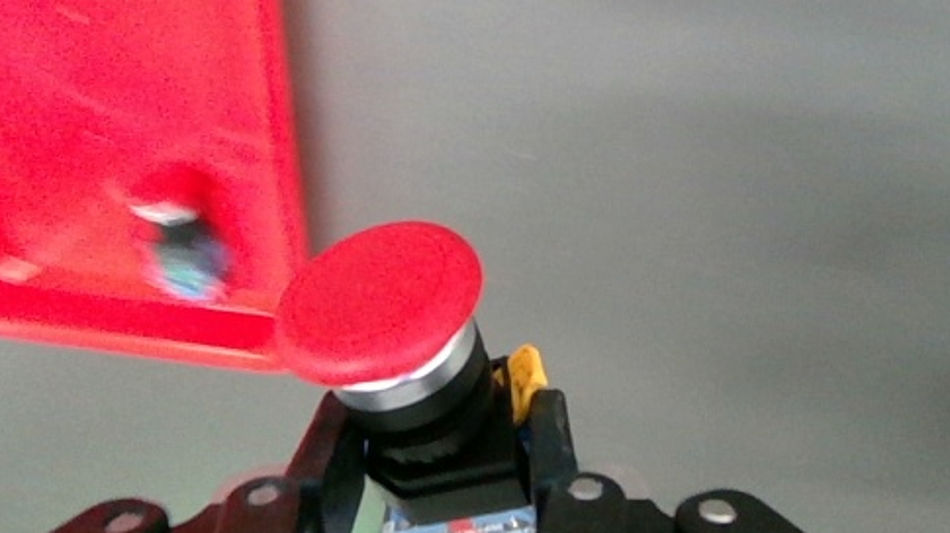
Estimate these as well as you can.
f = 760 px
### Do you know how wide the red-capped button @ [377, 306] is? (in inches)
roughly 1.4 inches

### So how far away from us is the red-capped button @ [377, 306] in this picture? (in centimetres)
roughly 12.6 centimetres

